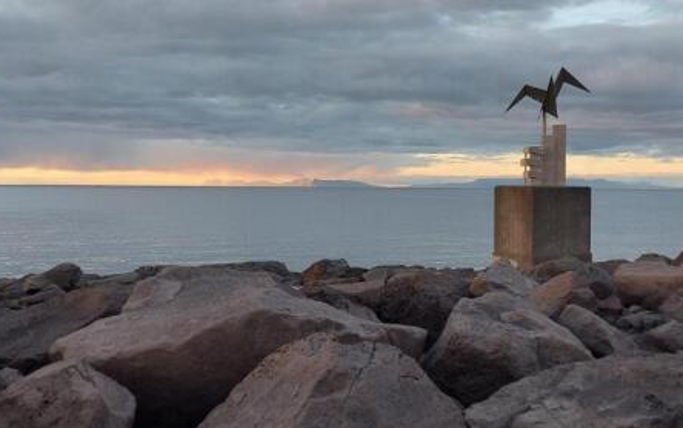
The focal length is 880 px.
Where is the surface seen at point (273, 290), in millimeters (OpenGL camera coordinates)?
(-384, -428, -4996)

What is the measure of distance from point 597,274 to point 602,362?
3.33 meters

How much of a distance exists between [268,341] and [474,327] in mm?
1206

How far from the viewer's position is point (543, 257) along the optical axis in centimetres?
1589

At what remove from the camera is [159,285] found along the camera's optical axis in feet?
18.7

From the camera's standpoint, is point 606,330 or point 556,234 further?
point 556,234

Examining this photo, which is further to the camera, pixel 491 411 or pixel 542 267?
pixel 542 267

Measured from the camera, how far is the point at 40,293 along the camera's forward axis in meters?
9.20

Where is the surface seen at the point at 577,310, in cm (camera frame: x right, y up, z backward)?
(159, -65, -589)

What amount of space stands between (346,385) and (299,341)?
0.56m

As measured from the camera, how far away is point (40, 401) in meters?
4.03

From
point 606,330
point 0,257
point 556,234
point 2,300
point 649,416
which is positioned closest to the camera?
point 649,416

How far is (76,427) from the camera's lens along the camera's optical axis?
392cm

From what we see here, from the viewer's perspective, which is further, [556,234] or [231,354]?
[556,234]

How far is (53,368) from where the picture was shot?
425cm

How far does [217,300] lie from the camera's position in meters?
4.92

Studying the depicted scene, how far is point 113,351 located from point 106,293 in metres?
2.20

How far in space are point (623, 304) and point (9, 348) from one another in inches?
192

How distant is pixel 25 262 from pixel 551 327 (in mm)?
50983

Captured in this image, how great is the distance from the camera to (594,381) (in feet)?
13.7

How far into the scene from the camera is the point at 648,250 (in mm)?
61300

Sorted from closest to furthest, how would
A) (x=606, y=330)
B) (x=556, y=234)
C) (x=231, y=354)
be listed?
(x=231, y=354) → (x=606, y=330) → (x=556, y=234)

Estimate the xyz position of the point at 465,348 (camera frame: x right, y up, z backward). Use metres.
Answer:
(0.67, -0.73, -4.79)
